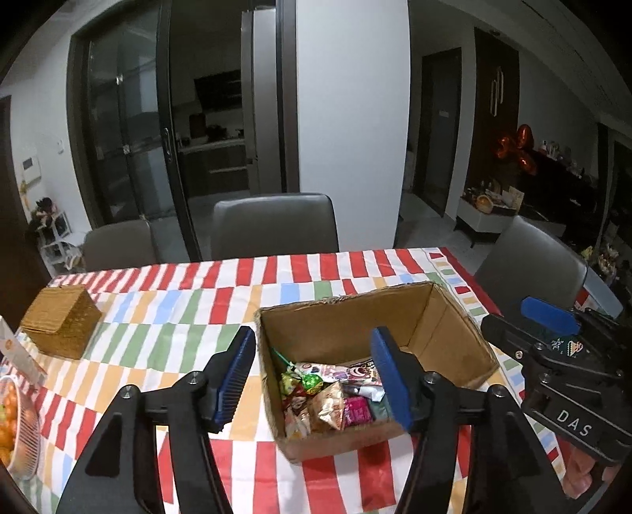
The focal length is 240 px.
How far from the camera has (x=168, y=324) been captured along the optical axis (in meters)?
0.43

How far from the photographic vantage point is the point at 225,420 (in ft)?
0.23

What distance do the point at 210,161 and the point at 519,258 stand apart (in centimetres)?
339.8

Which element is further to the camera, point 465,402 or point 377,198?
point 377,198

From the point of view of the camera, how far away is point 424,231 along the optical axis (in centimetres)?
229.3

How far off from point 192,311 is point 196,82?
3466 millimetres

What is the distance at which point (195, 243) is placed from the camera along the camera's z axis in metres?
1.53

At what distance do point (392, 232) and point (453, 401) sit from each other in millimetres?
1524

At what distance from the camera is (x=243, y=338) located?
0.11 metres

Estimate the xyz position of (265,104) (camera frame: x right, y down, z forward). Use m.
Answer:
(-0.269, -0.931, 1.130)

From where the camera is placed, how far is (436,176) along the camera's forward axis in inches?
108.28

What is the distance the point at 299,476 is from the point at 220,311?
34.2cm

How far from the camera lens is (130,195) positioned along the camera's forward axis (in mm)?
1269

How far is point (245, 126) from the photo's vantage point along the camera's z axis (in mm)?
1257

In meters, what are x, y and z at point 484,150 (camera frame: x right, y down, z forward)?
(1.739, -1.198, 1.788)

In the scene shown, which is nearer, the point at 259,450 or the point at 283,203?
the point at 259,450

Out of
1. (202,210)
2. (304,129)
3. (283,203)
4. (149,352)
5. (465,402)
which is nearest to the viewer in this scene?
(465,402)

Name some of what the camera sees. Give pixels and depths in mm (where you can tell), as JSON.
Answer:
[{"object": "woven box", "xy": [61, 320]}, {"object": "open cardboard box", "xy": [446, 328], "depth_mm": 278}, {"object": "green lollipop", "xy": [310, 380], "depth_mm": 296}]
